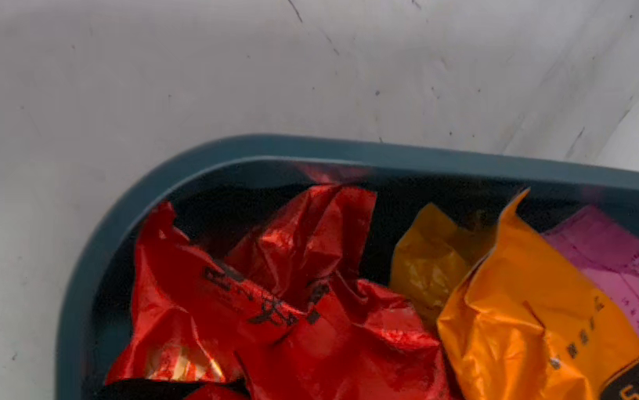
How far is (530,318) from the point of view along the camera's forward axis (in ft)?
0.464

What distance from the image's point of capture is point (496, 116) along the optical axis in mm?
233

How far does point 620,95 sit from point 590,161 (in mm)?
31

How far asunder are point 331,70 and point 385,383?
0.351ft

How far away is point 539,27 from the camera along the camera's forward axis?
9.43 inches

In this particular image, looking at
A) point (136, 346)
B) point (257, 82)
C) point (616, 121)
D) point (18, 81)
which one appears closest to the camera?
point (136, 346)

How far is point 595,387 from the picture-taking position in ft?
0.479

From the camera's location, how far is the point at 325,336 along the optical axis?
131 mm

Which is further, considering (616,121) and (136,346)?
(616,121)

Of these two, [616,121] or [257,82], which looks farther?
[616,121]

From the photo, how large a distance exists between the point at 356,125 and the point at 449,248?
59 millimetres

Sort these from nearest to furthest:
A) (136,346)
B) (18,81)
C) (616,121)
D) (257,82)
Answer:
(136,346) → (18,81) → (257,82) → (616,121)

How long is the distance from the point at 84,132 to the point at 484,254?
0.124 metres

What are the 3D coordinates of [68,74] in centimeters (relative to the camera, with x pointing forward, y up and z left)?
(15.6, 3.3, 7.4)

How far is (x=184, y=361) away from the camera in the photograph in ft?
0.385

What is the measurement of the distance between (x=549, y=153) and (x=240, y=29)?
0.146 meters

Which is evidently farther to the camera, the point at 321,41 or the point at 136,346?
the point at 321,41

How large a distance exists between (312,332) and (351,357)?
0.039 ft

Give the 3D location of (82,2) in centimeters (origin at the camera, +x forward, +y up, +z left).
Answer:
(15.7, 5.2, 6.9)

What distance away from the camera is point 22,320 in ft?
0.494

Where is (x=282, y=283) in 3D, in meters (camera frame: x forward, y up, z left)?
(0.140, -0.021, 0.010)

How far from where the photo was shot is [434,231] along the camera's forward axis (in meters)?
0.169

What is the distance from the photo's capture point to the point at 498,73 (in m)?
0.231
